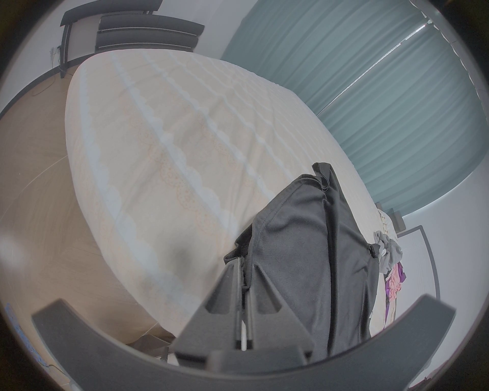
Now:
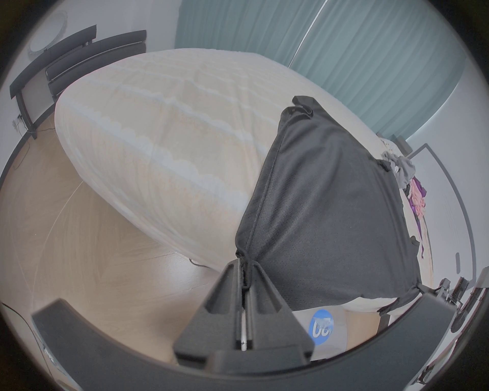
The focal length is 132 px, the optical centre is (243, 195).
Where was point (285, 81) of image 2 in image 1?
[308, 135]
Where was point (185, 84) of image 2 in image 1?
[194, 112]
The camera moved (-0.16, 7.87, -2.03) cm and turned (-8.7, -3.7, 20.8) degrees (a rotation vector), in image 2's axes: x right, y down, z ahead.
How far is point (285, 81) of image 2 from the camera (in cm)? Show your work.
In image 1: (308, 135)
Lens distortion: too large to triangulate
Depth by eye ≈ 38.8 cm
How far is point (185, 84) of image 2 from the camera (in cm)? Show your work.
In image 1: (194, 112)
Lens distortion: too large to triangulate
Depth by eye ≈ 17.2 cm
